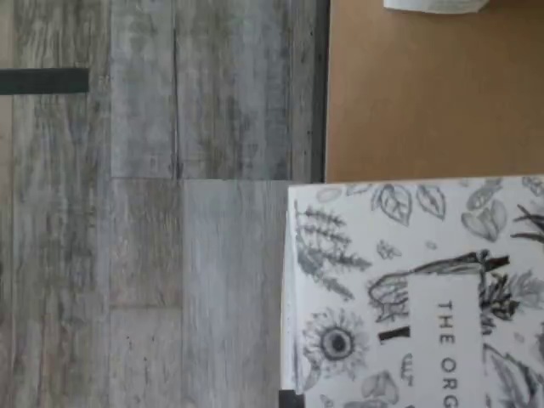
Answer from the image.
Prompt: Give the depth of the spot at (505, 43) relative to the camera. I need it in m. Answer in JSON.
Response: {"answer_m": 0.314}

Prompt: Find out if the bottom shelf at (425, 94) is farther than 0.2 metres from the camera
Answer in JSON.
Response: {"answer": true}

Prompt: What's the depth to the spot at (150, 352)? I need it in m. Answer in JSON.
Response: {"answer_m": 0.384}

